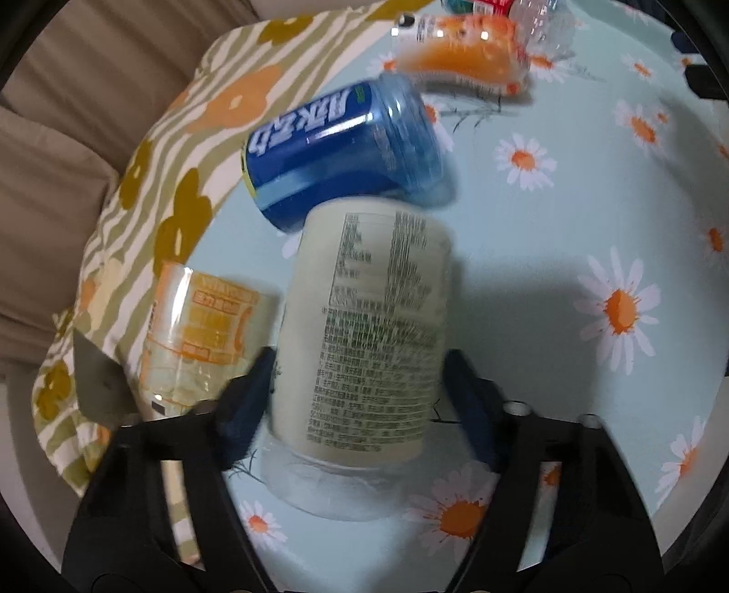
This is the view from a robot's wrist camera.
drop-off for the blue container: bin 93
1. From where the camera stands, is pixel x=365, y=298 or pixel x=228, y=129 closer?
Pixel x=365, y=298 is nearer.
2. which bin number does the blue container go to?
bin 93
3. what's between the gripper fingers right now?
A pale, whitish container covered in small printed text is between the fingers.
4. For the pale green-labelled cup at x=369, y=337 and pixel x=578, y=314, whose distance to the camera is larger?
My answer is pixel x=578, y=314.
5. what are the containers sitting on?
a light blue daisy-print cloth
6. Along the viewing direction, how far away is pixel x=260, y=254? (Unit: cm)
Approximately 17.5 cm.
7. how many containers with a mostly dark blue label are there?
just one
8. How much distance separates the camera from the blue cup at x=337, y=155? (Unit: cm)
It's roughly 10.8 cm from the lens.
